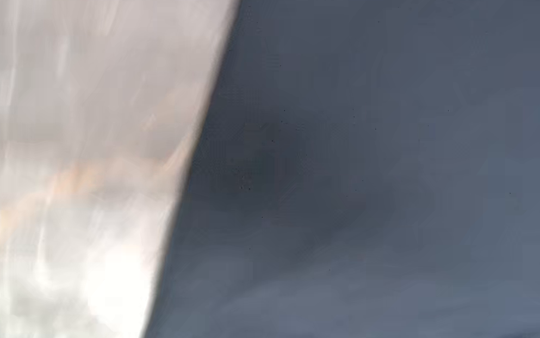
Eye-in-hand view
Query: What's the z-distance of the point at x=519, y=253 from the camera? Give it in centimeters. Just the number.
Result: 18.5
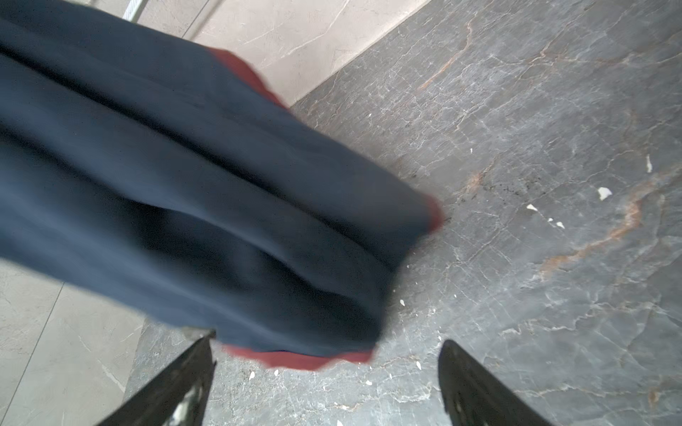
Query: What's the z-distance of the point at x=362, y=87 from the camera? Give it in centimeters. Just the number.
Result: 43.3
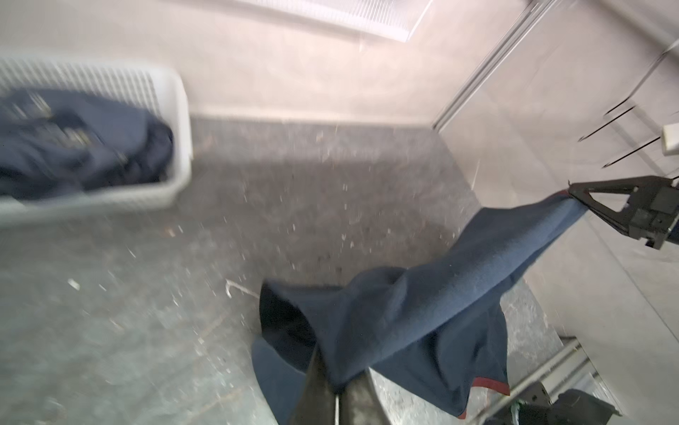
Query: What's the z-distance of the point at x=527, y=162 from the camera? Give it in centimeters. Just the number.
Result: 68.6
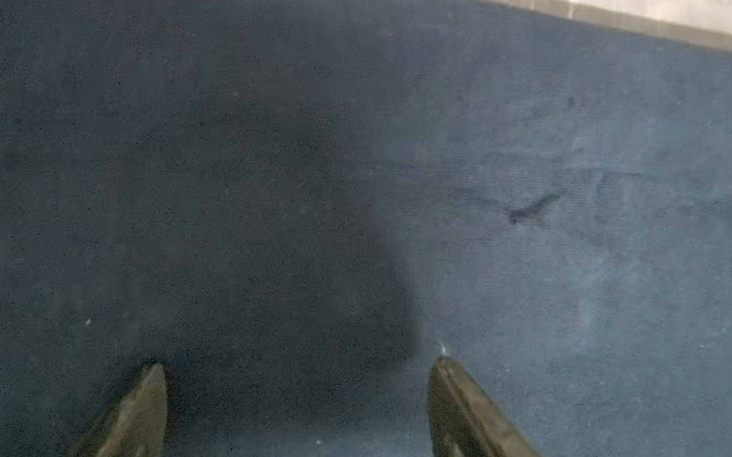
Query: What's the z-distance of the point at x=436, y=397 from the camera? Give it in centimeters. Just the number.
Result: 9.5
